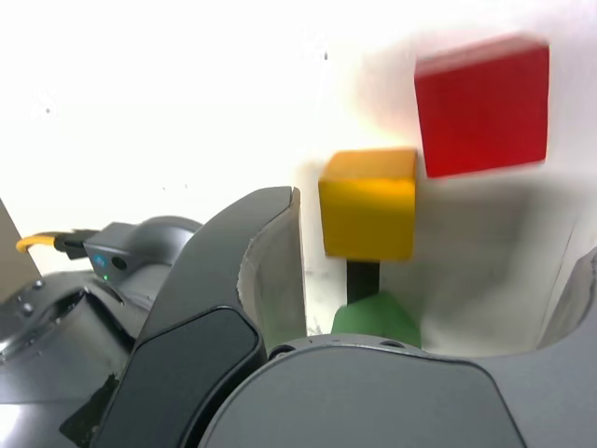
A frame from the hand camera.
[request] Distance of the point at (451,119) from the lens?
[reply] Maybe 5.1 inches.
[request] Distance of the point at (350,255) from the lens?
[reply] Maybe 6.7 inches.
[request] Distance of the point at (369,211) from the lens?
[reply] Maybe 6.1 inches.
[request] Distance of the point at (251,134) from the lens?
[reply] Maybe 7.8 inches.
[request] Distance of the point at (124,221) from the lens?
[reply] Maybe 10.3 inches.
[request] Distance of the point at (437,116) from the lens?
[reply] Maybe 5.1 inches.
